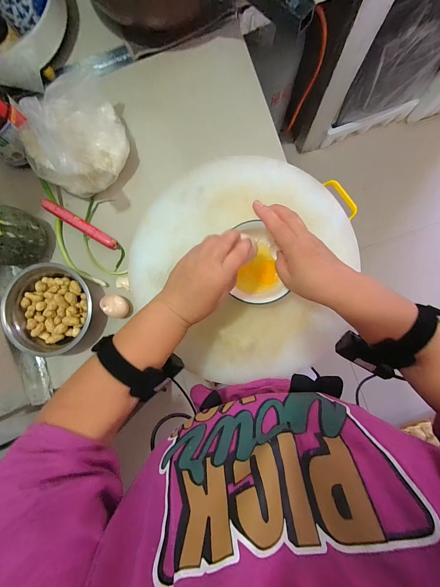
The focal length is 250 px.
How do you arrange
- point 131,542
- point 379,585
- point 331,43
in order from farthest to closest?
point 331,43, point 131,542, point 379,585

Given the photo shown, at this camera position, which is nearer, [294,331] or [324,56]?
[294,331]

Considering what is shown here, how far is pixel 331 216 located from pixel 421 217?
139.0 centimetres

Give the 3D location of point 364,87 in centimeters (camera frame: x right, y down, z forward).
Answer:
(57.4, -81.4, 101.1)

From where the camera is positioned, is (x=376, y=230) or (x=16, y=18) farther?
(x=376, y=230)

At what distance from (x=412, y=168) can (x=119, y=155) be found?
5.064 feet

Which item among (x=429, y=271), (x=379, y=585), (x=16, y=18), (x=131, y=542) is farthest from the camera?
(x=429, y=271)

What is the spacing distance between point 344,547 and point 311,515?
0.075ft

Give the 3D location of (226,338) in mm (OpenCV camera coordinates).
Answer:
(11, 82, 444)

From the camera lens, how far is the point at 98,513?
19.3cm

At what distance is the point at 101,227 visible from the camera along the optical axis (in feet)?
1.631

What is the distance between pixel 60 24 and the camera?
0.497 m

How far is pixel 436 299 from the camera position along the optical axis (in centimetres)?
146.2

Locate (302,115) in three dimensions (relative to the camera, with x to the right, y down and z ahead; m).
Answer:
(0.348, -0.756, 1.077)

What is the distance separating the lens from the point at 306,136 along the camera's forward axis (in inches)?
47.65

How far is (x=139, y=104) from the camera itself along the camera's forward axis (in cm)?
51.2

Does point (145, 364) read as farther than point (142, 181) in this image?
No

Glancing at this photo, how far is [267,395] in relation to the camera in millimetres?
275

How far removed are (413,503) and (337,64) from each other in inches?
45.31

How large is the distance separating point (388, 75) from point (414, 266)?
3.309 ft

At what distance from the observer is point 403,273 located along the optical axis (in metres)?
1.525

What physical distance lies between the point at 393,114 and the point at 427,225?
23.84 inches

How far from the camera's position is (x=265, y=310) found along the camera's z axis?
0.443m
